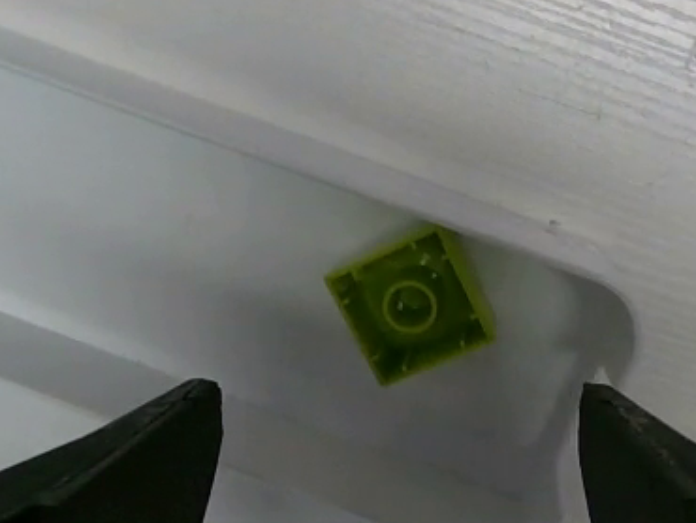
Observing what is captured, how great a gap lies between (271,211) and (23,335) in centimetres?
8.8

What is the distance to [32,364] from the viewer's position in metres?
0.23

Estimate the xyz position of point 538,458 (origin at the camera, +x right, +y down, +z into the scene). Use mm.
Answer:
(55, 57, 205)

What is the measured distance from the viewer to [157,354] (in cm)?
22.2

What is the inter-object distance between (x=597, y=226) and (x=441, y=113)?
5.0 cm

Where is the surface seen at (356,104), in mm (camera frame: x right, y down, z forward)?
(3, -40, 195)

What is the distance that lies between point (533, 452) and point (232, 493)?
0.306 feet

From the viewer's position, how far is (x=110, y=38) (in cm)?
20.4

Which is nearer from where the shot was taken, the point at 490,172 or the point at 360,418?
the point at 490,172

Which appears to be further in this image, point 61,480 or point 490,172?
point 490,172

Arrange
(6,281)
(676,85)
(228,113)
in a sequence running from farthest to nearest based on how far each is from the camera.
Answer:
1. (6,281)
2. (228,113)
3. (676,85)

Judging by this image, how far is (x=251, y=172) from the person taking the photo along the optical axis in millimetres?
203

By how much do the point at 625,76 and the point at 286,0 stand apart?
0.09 metres

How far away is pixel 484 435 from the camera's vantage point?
0.21 metres

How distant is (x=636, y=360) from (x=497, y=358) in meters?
0.04

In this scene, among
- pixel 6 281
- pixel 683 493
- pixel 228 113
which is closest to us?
pixel 683 493

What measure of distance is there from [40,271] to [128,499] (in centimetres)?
13.4

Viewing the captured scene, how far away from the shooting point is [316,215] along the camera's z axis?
0.664 ft

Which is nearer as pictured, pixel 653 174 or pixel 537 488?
pixel 653 174

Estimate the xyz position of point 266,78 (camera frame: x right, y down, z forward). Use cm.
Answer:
(-2.1, -4.7, 19.8)

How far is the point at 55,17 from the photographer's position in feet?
0.67

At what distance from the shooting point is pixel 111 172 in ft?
0.69

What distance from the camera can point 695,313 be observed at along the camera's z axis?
18.9cm
